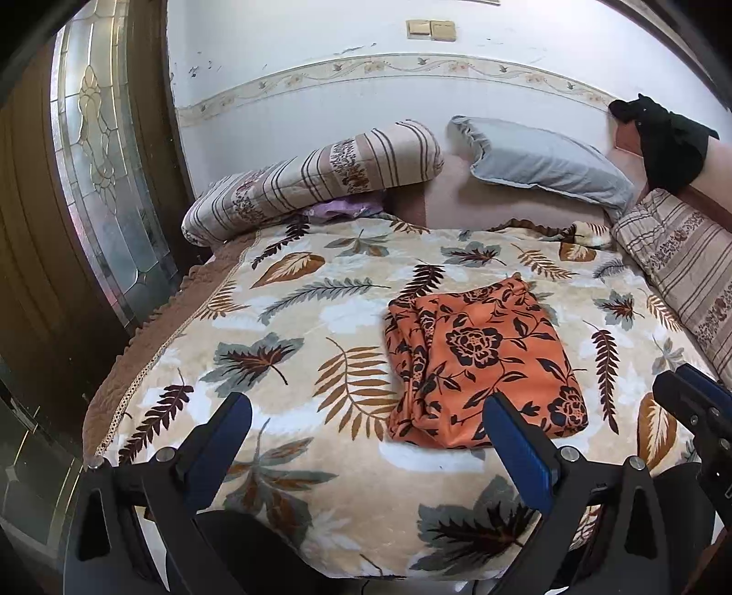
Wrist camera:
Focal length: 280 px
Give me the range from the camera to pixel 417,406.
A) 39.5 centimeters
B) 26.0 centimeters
B) 26.0 centimeters

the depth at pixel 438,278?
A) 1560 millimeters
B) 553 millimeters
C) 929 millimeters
B) 553 millimeters

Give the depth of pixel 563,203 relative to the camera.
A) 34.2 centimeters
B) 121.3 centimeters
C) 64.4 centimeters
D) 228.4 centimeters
C) 64.4 centimeters

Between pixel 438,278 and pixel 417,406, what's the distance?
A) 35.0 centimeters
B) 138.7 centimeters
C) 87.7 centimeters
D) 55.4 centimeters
A) 35.0 centimeters

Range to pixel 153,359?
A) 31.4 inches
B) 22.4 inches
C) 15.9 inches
C) 15.9 inches

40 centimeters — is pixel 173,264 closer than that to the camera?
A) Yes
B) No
B) No

